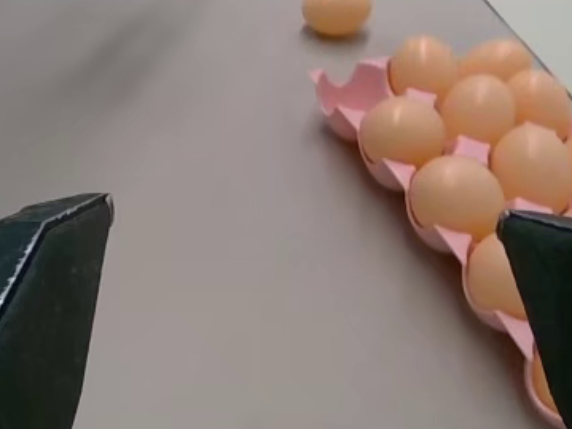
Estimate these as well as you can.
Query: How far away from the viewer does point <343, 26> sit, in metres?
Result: The camera sees point <343, 26> at a depth of 0.414 metres.
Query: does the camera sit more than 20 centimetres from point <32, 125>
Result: Yes
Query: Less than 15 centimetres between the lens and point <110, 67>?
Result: No
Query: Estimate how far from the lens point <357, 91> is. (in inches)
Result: From the viewpoint of this photo, point <357, 91> is 14.3 inches away.
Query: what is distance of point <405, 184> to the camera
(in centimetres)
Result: From the lens, point <405, 184> is about 29.1 centimetres away.
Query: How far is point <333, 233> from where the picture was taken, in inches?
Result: Seen from the camera, point <333, 233> lies at a depth of 12.0 inches.
